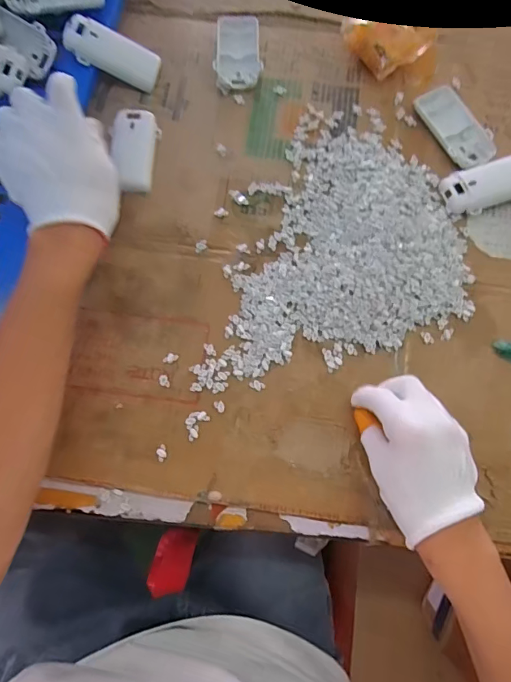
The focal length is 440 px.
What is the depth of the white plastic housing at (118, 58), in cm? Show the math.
Endpoints: (64, 29), (157, 78)
True size ≈ 11.4 cm
Apparent size = √((157 - 64)² + (78 - 29)²) = 105 px
Depth = focal length × true size / apparent size = 440 × 11.4 / 105 = 47.8 cm
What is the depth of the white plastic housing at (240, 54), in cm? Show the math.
Endpoints: (232, 15), (239, 91)
True size ≈ 8.5 cm
Apparent size = √((239 - 232)² + (91 - 15)²) = 76 px
Depth = focal length × true size / apparent size = 440 × 8.5 / 76 = 49.2 cm
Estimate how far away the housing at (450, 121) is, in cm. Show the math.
Endpoints: (427, 92), (484, 164)
True size ≈ 9.7 cm
Apparent size = √((484 - 427)² + (164 - 92)²) = 92 px
Depth = focal length × true size / apparent size = 440 × 9.7 / 92 = 46.4 cm
